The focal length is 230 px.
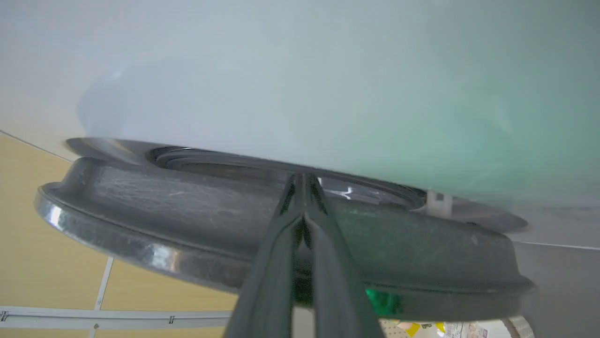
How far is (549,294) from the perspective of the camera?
1.258ft
